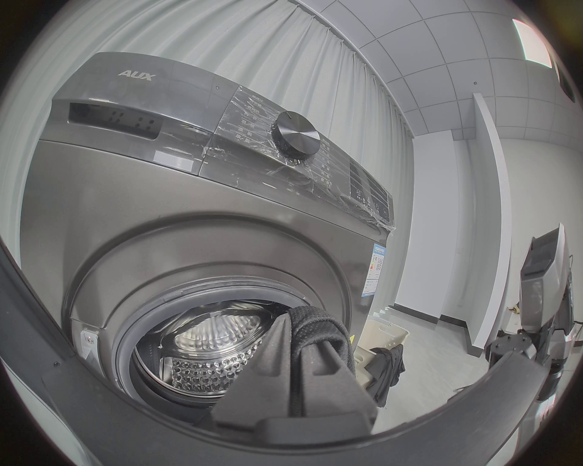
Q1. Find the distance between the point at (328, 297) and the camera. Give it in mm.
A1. 252 millimetres

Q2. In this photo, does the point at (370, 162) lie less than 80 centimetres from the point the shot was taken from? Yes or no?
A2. No

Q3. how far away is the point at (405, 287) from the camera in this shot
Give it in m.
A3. 1.923 metres

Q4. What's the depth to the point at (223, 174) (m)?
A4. 0.137 metres

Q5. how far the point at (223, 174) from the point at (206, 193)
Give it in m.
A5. 0.023 metres

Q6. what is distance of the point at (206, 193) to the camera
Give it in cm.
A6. 13.3 centimetres

